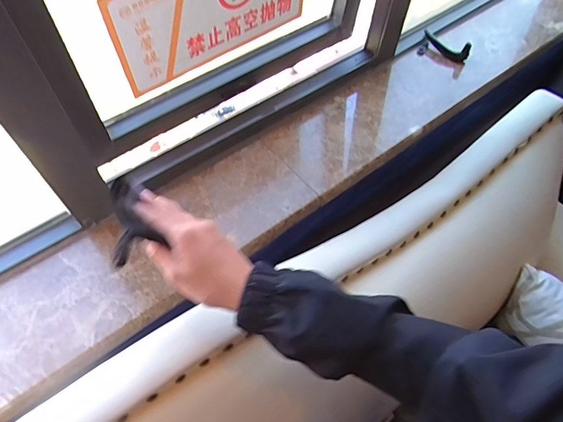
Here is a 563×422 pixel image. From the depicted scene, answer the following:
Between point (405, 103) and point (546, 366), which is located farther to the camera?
point (405, 103)

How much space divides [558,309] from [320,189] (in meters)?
0.436

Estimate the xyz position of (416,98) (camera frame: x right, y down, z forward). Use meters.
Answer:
(0.248, -0.206, 0.739)

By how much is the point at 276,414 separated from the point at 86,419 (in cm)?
21.1

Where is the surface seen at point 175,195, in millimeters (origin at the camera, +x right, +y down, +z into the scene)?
(-163, -24, 614)

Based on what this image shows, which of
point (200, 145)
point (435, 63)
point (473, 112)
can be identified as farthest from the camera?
point (473, 112)

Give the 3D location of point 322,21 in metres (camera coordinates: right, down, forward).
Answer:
(0.078, -0.358, 0.758)

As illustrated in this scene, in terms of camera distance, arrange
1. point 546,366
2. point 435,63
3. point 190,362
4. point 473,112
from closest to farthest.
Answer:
point 546,366 < point 190,362 < point 435,63 < point 473,112

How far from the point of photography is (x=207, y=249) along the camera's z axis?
0.386 m

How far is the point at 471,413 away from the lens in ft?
1.033

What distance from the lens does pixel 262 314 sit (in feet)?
1.188

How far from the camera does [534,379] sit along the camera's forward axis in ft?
0.981

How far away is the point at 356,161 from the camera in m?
0.652

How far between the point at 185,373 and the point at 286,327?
16.5 centimetres

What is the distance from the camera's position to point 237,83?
66.8 cm

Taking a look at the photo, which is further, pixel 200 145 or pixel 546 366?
pixel 200 145

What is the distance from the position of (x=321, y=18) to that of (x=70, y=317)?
0.649 meters

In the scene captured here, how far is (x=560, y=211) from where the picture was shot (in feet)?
2.801

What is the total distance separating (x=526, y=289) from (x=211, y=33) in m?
0.657

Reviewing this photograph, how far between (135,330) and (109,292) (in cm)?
6.1

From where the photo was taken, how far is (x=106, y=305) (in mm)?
514

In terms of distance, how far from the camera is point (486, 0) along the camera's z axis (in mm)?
955

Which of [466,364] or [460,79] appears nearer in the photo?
[466,364]
